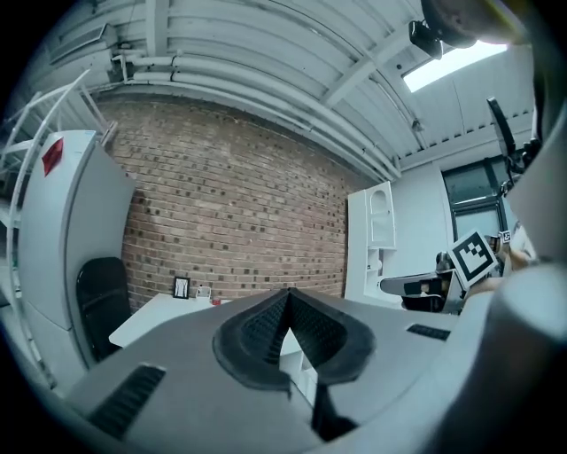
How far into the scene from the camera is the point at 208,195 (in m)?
0.927

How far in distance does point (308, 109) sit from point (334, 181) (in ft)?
3.244

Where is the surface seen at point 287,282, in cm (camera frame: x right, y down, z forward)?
(1.5, 51.7, 113.9)

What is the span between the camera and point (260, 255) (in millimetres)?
1060

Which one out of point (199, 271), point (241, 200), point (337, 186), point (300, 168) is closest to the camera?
point (199, 271)

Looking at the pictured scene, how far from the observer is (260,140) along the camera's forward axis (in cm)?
118.1

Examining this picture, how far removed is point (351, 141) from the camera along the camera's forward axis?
142.2 cm

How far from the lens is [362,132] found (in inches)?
61.67

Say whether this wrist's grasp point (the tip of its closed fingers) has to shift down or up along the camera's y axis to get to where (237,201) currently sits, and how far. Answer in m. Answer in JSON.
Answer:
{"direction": "up", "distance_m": 0.237}

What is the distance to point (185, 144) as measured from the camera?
0.860 metres

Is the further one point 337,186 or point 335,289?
point 337,186

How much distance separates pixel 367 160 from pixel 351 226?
1019 mm

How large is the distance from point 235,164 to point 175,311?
114.0cm

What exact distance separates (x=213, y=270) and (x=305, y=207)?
981 mm

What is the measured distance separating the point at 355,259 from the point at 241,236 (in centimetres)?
119.7

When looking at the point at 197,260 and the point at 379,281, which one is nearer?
the point at 197,260

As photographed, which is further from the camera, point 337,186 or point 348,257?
point 337,186

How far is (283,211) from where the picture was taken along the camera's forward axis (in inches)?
47.53

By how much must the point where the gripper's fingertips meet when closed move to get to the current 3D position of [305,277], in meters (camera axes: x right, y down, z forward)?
(0.178, 0.452, 1.119)

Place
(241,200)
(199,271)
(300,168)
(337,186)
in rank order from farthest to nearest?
(337,186) > (300,168) > (241,200) > (199,271)

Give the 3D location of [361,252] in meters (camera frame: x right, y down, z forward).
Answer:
(0.807, 0.294, 1.296)

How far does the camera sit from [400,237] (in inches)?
73.28

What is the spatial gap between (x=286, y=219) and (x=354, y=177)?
136.3cm

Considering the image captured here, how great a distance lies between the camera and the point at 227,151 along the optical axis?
1.024 metres

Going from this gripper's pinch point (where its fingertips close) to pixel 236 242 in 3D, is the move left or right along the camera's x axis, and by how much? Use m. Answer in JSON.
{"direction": "left", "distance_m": 0.390}

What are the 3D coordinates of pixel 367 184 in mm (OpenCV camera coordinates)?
(1348, -660, 1973)

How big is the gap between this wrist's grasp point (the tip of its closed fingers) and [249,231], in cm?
98.0
